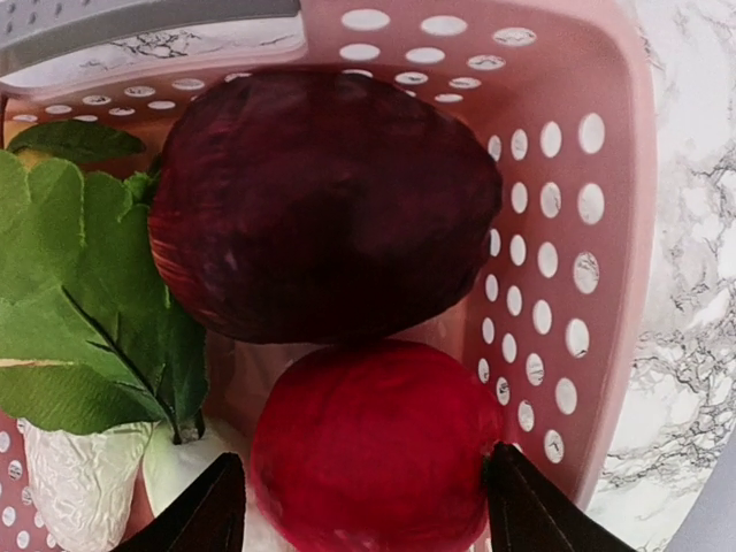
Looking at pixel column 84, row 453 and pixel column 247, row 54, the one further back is pixel column 84, row 453.
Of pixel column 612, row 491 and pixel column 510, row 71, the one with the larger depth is pixel column 612, row 491.
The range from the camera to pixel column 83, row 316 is eight centimetres.
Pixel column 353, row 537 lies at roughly eight centimetres from the camera.
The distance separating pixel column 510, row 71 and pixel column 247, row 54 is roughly six centimetres.
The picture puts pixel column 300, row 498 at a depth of nine centimetres.
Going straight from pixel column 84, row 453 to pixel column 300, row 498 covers eight centimetres.
